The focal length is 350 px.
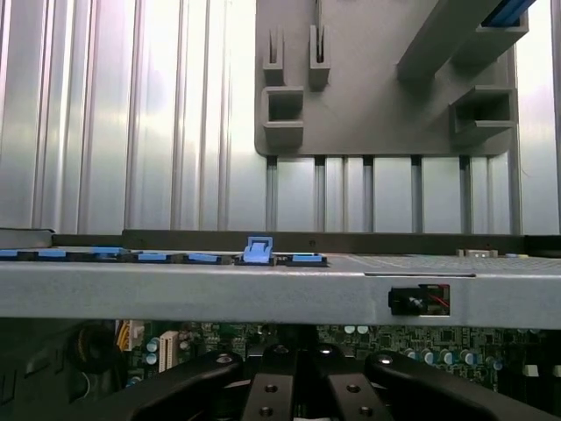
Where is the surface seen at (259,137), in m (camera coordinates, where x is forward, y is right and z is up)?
(0.286, -0.017, 0.064)

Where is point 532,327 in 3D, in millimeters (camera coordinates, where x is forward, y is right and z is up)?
(108, 80, -36)

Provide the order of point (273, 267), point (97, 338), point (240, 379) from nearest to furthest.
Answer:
point (240, 379) → point (273, 267) → point (97, 338)

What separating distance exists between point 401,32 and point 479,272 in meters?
0.245

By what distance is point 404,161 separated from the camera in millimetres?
285

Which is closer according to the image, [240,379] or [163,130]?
[240,379]

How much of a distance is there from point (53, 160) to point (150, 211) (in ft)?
0.317

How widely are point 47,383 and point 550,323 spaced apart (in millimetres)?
233

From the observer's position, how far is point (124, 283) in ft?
0.371

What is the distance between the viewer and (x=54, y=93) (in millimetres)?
296

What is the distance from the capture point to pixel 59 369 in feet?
0.642

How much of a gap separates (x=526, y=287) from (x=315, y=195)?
187mm

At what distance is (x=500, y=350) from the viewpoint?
0.824 feet

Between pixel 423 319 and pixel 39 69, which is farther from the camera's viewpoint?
pixel 39 69

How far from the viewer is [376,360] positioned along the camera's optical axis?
10.2 cm

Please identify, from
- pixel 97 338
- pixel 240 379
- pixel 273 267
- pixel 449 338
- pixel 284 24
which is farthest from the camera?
pixel 284 24

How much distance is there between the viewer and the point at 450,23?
0.212m

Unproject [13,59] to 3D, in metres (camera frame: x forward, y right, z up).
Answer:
(0.299, -0.233, 0.136)

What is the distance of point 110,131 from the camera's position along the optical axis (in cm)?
29.2

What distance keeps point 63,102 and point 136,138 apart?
0.073 metres

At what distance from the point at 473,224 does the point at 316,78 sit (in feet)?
0.570

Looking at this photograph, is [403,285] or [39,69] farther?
[39,69]

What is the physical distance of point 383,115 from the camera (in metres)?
0.283
